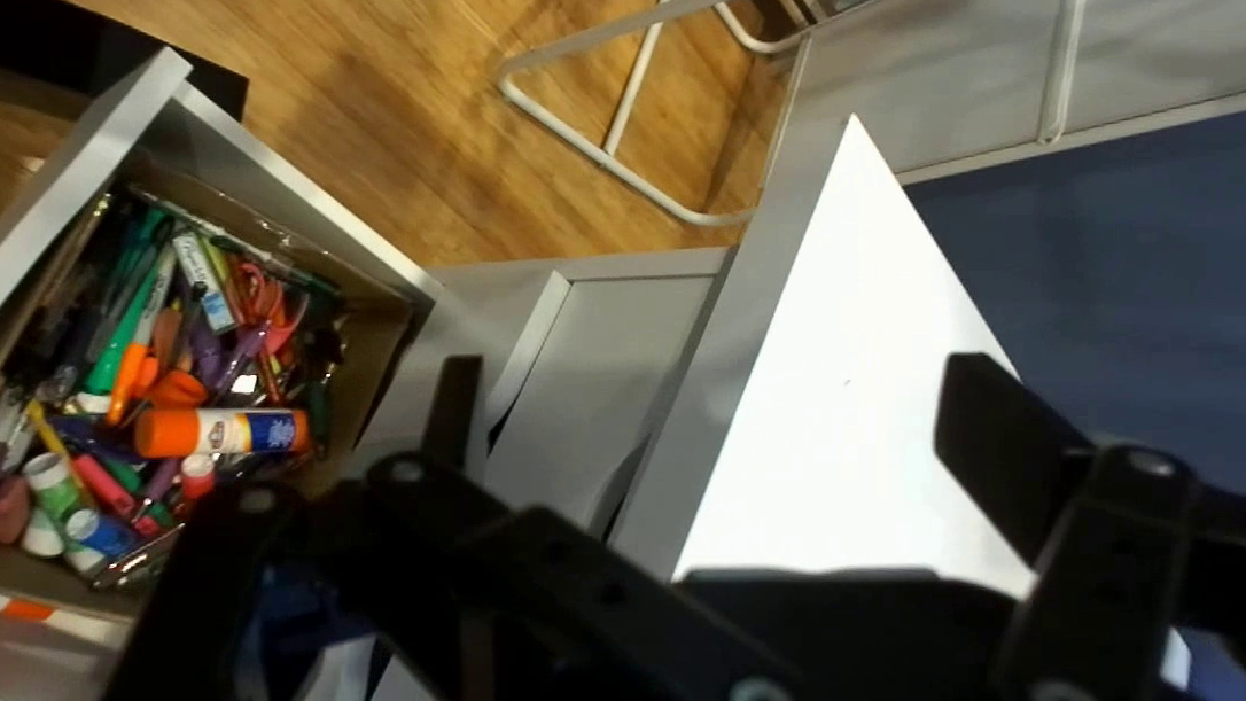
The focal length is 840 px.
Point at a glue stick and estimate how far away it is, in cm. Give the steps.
Location: (176, 433)
Edge pixels: (134, 434), (306, 430)
Apparent size = √((306 - 134)² + (434 - 430)²) = 172 px
True size ≈ 9.7 cm
Depth = focal length · true size / apparent size = 840 · 9.7 / 172 = 47.4 cm
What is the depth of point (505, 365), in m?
0.452
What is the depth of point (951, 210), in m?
1.214
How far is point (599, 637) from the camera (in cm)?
7.9
